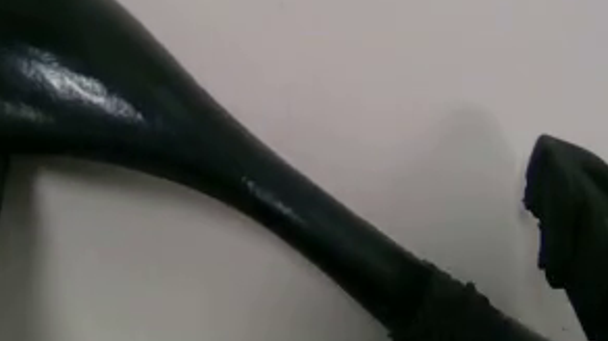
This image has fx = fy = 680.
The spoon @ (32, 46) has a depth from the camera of 0.10 m.
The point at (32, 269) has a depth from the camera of 0.12 m.
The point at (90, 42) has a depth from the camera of 0.10 m.
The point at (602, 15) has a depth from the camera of 0.13 m.
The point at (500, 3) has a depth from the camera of 0.13 m.
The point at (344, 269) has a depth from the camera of 0.11 m.
